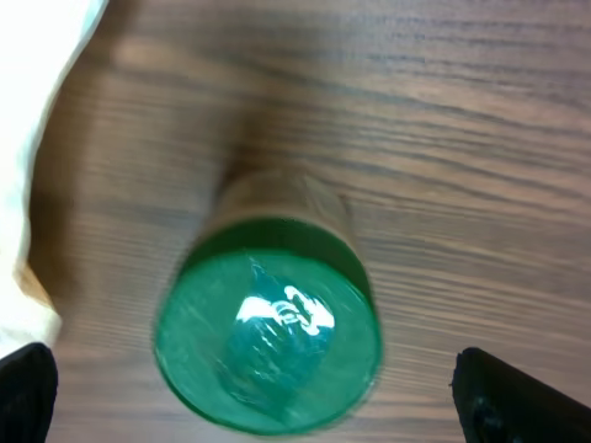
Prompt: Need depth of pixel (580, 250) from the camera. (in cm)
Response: The range from the camera to pixel (580, 250) is 19.4 cm.

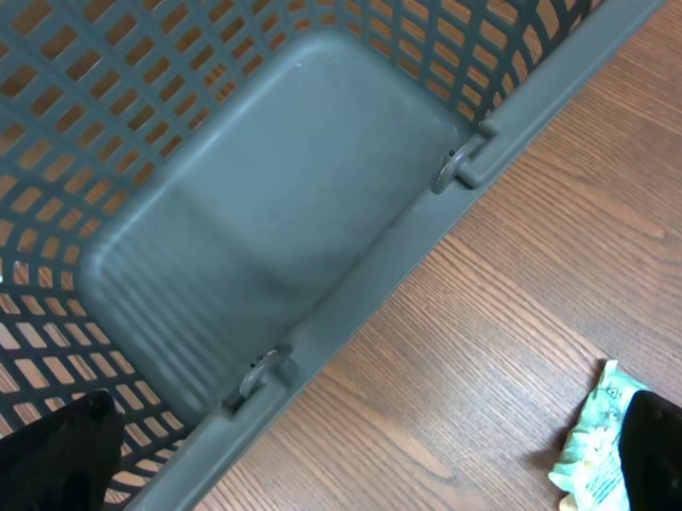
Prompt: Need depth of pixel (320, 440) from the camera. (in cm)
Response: The range from the camera to pixel (320, 440) is 40.6 cm.

